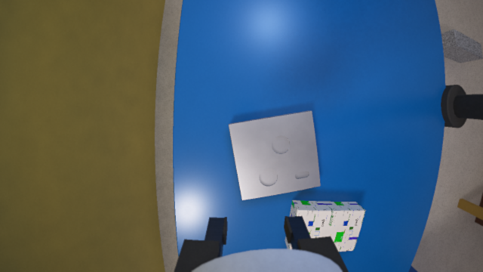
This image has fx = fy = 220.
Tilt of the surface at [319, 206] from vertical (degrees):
0
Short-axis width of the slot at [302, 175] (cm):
1
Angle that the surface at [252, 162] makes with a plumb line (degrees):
90
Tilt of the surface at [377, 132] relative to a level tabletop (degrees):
0
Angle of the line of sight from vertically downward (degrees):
6
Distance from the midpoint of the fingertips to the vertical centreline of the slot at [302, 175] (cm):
8
